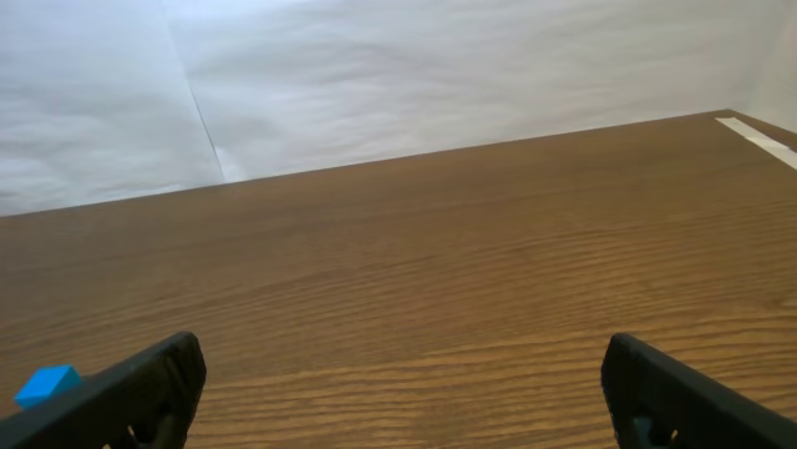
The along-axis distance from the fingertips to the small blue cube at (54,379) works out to 14 centimeters.
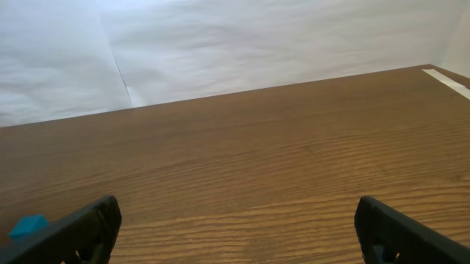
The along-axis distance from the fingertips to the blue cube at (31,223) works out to 14 centimeters.
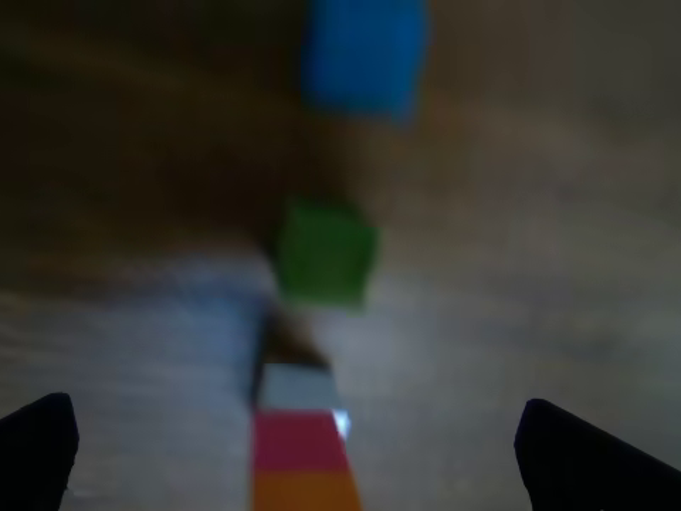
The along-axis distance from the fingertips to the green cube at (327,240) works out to 5 centimeters.
